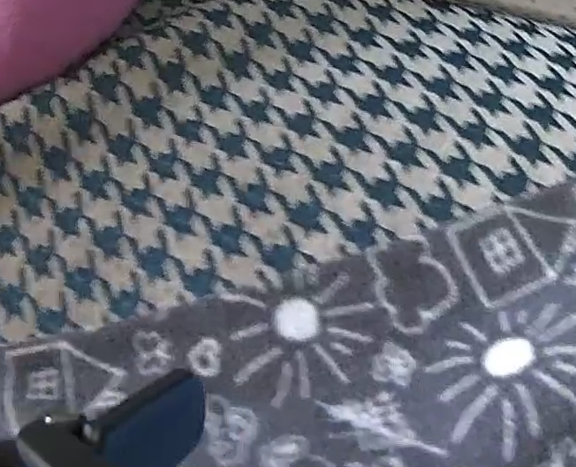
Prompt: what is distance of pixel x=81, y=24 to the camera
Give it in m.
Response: About 0.30 m

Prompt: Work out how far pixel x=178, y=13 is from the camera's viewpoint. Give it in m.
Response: About 0.35 m

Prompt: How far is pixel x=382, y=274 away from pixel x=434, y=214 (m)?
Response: About 0.04 m

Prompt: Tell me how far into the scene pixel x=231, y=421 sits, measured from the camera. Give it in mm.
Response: About 215 mm

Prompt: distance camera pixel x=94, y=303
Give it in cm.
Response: About 26 cm

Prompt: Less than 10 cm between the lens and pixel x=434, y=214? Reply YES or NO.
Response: NO

